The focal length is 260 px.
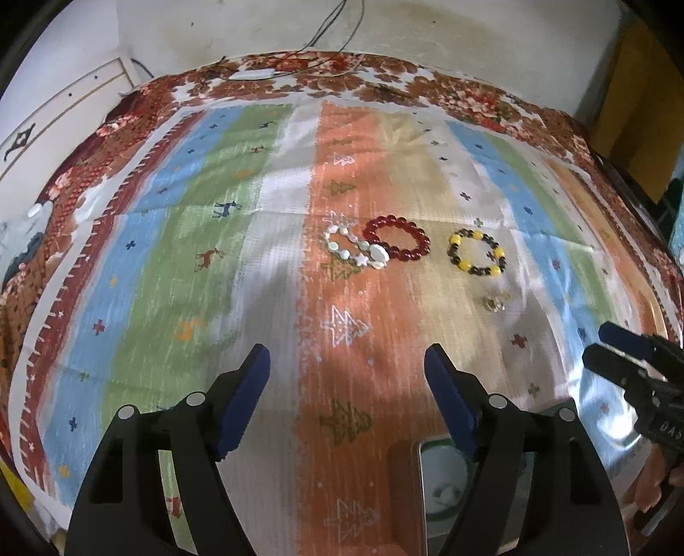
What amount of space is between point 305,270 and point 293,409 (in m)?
0.133

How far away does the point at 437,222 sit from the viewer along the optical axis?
1.049 feet

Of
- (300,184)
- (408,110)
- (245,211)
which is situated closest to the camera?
(245,211)

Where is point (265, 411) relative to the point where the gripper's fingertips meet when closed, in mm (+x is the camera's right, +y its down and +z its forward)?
(-61, 63, 45)

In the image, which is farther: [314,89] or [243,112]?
[314,89]

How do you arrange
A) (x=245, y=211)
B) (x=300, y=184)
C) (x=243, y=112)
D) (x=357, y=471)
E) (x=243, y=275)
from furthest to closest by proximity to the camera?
1. (x=243, y=112)
2. (x=300, y=184)
3. (x=245, y=211)
4. (x=243, y=275)
5. (x=357, y=471)

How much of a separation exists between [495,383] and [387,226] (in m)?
0.212

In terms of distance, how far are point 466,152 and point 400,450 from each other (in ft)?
1.762

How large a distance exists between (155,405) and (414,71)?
1.039 meters

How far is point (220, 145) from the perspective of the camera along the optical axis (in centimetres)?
38.7

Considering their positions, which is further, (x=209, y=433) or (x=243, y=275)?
(x=243, y=275)

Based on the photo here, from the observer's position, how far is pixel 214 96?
53.6 cm

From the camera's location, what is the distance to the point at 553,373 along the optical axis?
208 millimetres

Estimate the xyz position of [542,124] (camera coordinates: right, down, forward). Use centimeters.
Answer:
(76.0, -61.3, 66.8)

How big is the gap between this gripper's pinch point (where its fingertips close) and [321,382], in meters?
0.083

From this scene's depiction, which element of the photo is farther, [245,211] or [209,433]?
[245,211]

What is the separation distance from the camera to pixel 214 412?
67 millimetres

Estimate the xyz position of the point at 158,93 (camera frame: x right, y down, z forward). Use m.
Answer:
(-0.620, -0.622, 0.522)

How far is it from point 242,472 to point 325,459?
0.210ft

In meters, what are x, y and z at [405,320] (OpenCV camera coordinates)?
(0.055, 0.035, 0.240)

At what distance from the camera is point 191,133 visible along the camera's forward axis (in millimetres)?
418

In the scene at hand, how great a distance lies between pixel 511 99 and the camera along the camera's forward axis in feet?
2.308

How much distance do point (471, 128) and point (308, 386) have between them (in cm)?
71.3

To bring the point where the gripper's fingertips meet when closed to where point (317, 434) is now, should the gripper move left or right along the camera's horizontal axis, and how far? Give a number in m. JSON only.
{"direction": "left", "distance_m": 0.021}

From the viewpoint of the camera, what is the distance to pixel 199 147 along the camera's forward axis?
0.383 metres

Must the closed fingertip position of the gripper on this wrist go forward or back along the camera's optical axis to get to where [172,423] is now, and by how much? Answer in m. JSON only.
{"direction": "back", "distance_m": 0.073}

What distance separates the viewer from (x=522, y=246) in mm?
315
